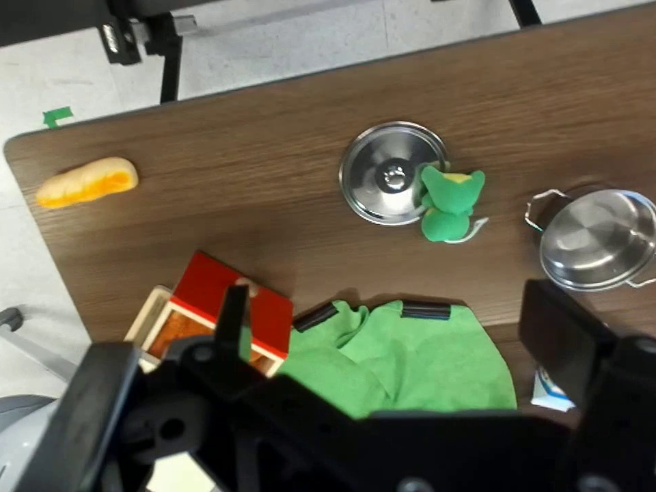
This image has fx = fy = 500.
The green plush toy at (x=450, y=201) lies at roughly 44.4 cm from the camera.
Between point (x=116, y=61) and point (x=450, y=235), the one closer to the camera is point (x=116, y=61).
The estimated distance from the pot lid at (x=375, y=173) to the green plush toy at (x=450, y=201) is 7.3 cm.
The pot lid at (x=375, y=173) has a depth from the camera of 46.7 cm.
When point (x=628, y=425) and point (x=516, y=128) are compared by distance to the camera, the closer is point (x=628, y=425).
